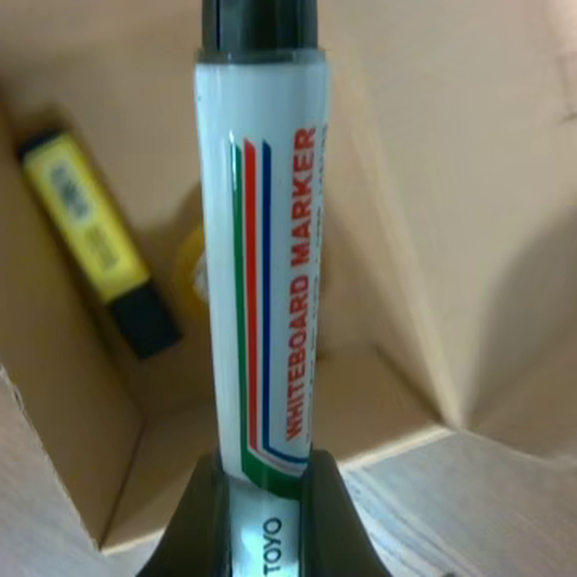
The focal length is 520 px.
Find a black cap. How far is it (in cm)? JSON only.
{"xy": [250, 26], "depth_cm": 5.5}
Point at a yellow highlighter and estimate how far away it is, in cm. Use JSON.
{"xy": [58, 169], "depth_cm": 23.8}
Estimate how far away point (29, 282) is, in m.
0.20
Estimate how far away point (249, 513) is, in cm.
8.2
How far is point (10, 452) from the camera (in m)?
0.28
